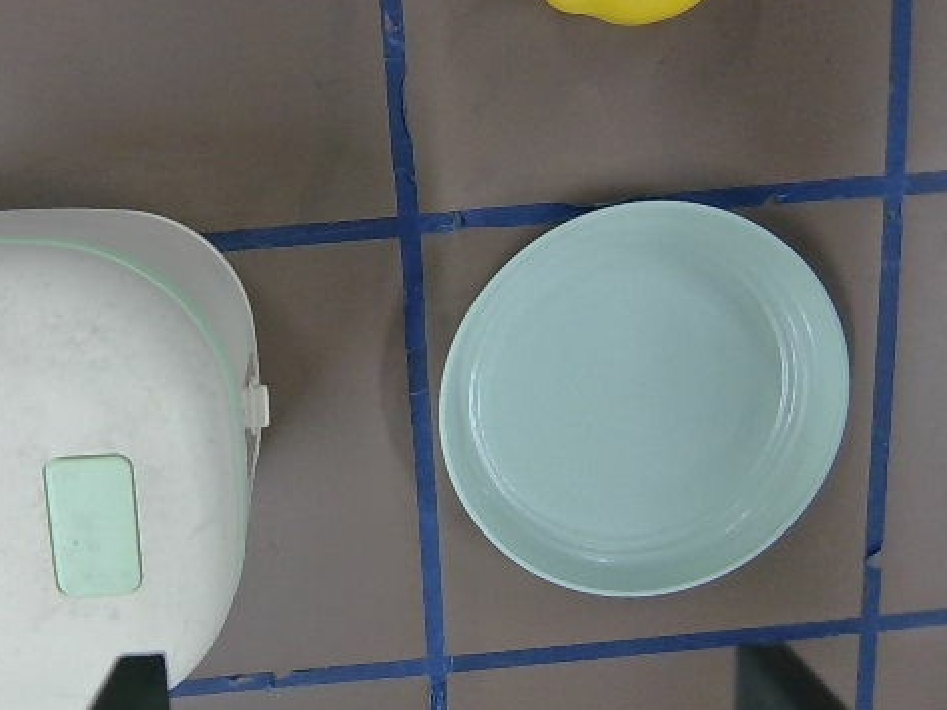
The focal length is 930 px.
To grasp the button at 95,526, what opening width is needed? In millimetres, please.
Something like 26 millimetres.

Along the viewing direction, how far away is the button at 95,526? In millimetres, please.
280 millimetres from the camera.

